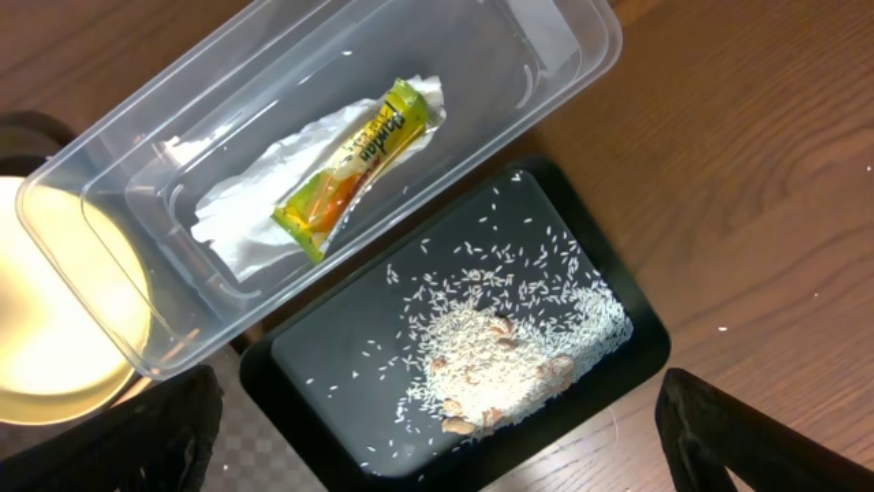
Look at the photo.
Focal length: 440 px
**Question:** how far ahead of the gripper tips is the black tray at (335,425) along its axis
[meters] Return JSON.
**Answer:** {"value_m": 0.194}

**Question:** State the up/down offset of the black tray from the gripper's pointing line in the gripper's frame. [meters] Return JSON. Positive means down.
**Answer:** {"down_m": 0.213}

